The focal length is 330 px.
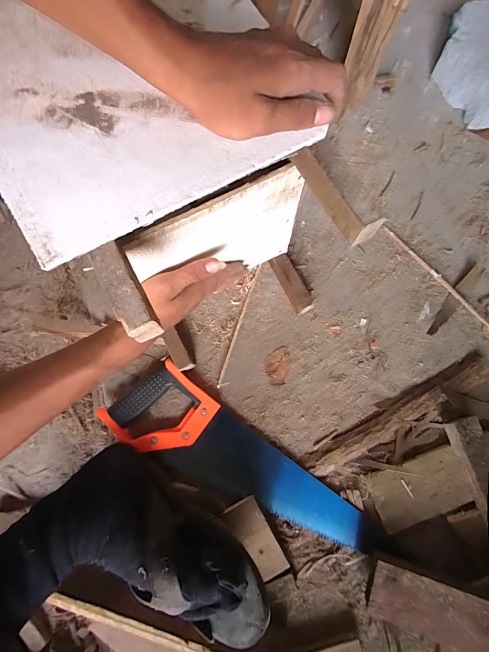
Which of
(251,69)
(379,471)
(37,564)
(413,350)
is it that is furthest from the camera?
(413,350)

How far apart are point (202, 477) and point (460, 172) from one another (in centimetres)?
64.2

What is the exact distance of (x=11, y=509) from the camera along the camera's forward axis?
462 millimetres

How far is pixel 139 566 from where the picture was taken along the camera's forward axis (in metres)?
0.33

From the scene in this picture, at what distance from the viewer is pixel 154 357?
19.13 inches

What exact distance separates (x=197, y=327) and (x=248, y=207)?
21.8 centimetres

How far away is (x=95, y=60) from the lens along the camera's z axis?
0.28m

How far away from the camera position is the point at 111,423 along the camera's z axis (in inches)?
17.38

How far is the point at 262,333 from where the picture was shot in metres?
0.49

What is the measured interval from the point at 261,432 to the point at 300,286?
213mm

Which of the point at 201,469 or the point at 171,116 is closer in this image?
the point at 171,116

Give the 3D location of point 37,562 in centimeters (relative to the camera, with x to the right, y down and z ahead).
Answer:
(-19.7, 22.5, 31.4)

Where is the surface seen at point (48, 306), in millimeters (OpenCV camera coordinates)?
(-324, -32, 544)

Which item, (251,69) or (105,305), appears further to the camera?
(105,305)

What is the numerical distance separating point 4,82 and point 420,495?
61.2 centimetres

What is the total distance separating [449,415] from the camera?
0.45 meters

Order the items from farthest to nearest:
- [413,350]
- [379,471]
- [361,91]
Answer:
[361,91]
[413,350]
[379,471]

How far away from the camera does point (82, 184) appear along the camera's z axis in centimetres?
24.5

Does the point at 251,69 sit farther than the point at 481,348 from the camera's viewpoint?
No

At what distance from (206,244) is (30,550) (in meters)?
0.35

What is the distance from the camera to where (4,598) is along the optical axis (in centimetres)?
28.9

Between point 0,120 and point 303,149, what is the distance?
24.0 centimetres

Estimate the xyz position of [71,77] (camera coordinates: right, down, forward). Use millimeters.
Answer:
(-143, -206, 273)
